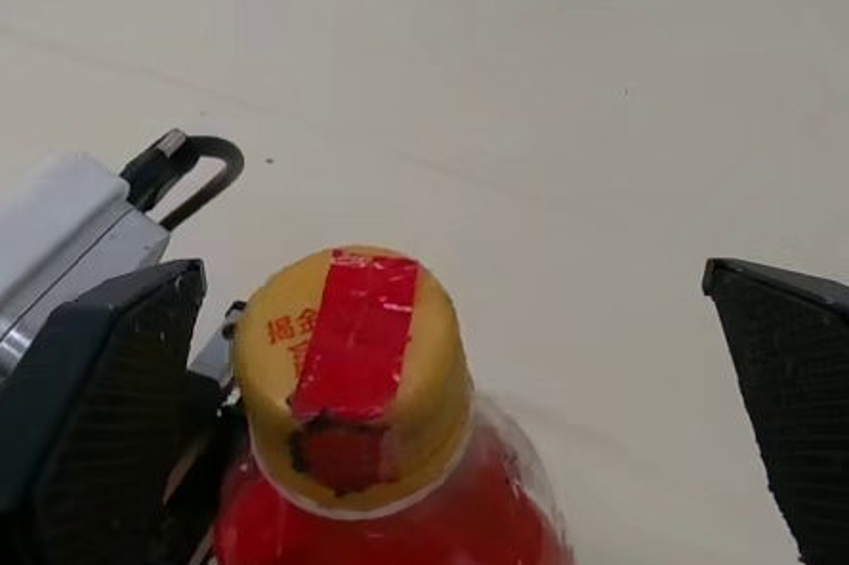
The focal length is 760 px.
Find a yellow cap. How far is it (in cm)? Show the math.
Location: (359, 459)
Endpoints: (324, 253), (383, 503)
Size in the image = sqrt((383 - 324)**2 + (503 - 253)**2) = 257 px
Real size ~ 3.4 cm
Distance from the camera = focal length * real size / size in the image = 760 * 3.4 / 257 = 10.1 cm
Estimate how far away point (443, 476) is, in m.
0.103
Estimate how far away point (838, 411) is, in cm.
7.6
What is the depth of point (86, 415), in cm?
6.6
